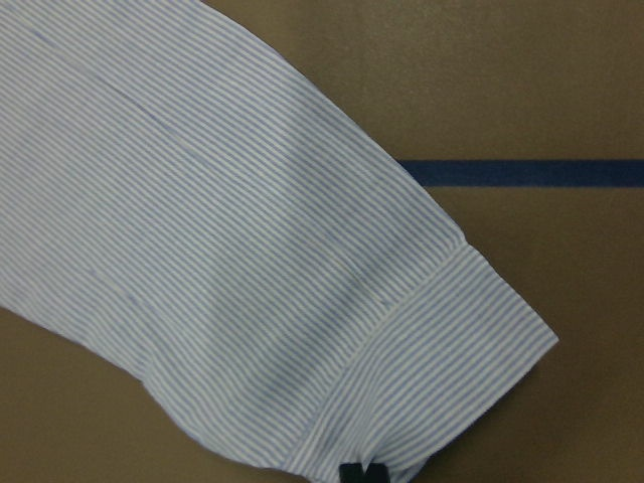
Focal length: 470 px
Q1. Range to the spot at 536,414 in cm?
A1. 16.8 cm.

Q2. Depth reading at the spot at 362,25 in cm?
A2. 18.1 cm.

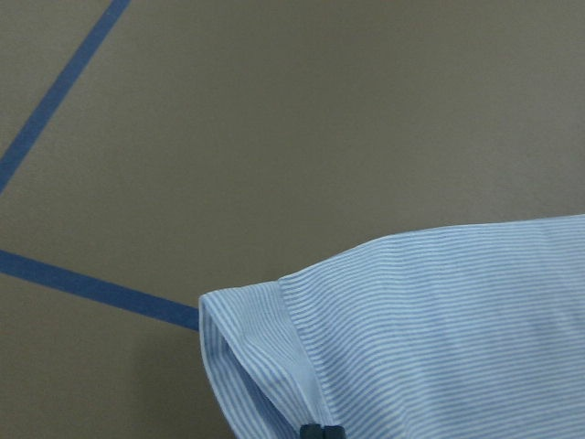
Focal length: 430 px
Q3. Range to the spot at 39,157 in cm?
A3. 21.9 cm.

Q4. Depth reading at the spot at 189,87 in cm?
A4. 25.4 cm.

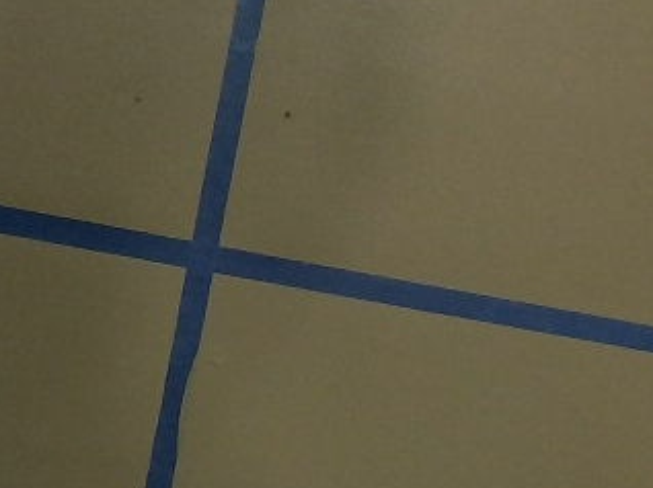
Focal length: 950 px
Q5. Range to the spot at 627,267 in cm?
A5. 36.4 cm.

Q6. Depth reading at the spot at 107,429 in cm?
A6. 33.9 cm.

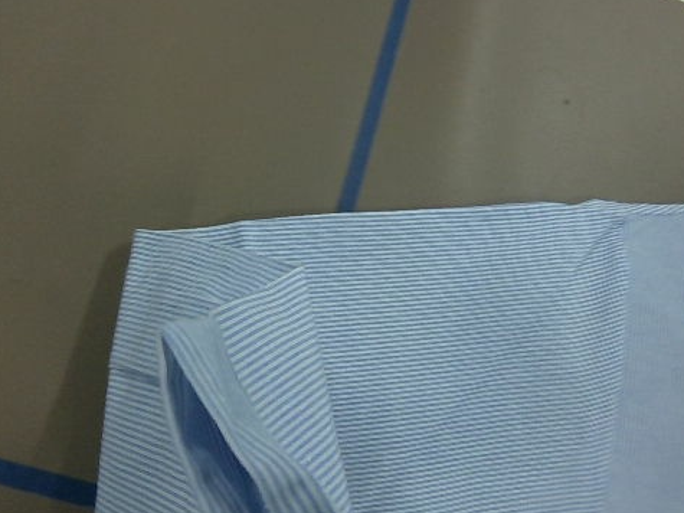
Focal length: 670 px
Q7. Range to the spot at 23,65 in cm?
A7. 33.3 cm.

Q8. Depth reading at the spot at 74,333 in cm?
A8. 30.7 cm.

